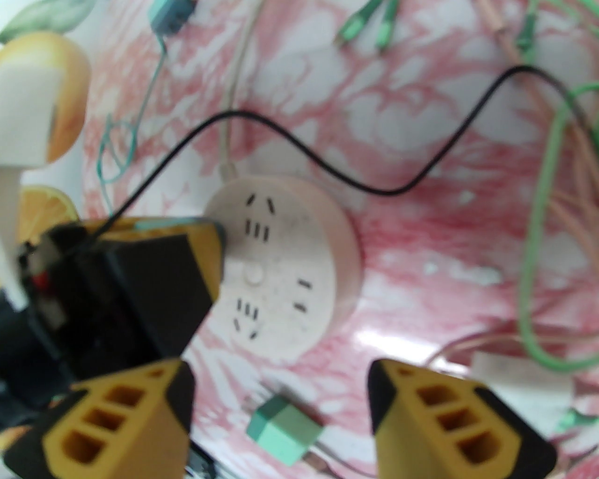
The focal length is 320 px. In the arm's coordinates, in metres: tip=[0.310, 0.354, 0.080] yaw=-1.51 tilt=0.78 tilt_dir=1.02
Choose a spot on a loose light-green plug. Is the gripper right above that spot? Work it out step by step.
Loose light-green plug: pixel (283, 432)
Where the gripper would land: (380, 314)
Gap right in the image: about -0.048 m
Gap up in the image: about -0.089 m
Image right, in the arm's axes = (cos(yaw), sin(yaw)) = (cos(-1.51), sin(-1.51)) = (0.061, -0.998)
Image up, in the arm's axes = (-sin(yaw), cos(yaw)) = (0.998, 0.061)
Move = gap right * image right + gap up * image up = -0.048 * (0.061, -0.998) + (-0.089) * (0.998, 0.061) = (-0.092, 0.042) m
New position = tip + move = (0.310, 0.354) + (-0.092, 0.042) = (0.218, 0.396) m
Distance to move = sqrt((-0.092)^2 + 0.042^2) = 0.101 m
Lined up (within 0.02 m)? 0.101 >= 0.02, so no
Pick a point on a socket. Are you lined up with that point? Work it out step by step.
Socket: pixel (285, 262)
Where the gripper would land: (380, 314)
Gap right in the image: about -0.038 m
Gap up in the image: about 0.028 m
Image right, in the arm's axes = (cos(yaw), sin(yaw)) = (cos(-1.51), sin(-1.51)) = (0.061, -0.998)
Image up, in the arm's axes = (-sin(yaw), cos(yaw)) = (0.998, 0.061)
Move = gap right * image right + gap up * image up = -0.038 * (0.061, -0.998) + 0.028 * (0.998, 0.061) = (0.026, 0.040) m
New position = tip + move = (0.310, 0.354) + (0.026, 0.040) = (0.336, 0.394) m
Distance to move = sqrt(0.026^2 + 0.040^2) = 0.048 m
Lined up (within 0.02 m)? 0.048 >= 0.02, so no
